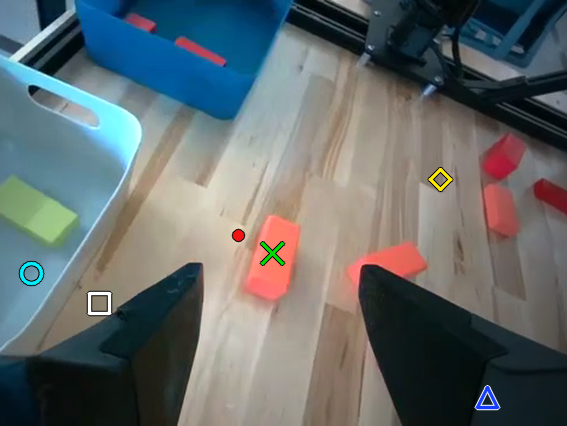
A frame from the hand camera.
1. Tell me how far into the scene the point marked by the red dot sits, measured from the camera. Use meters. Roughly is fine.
0.34
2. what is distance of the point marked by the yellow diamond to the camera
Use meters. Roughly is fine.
0.48
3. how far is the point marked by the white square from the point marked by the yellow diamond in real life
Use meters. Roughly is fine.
0.40
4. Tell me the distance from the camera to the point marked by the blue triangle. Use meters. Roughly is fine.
0.06
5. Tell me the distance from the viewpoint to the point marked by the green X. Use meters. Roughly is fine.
0.31
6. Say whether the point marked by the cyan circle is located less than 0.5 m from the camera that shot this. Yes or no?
Yes
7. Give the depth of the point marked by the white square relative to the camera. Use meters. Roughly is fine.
0.27
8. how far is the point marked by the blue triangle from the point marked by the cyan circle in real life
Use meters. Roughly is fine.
0.29
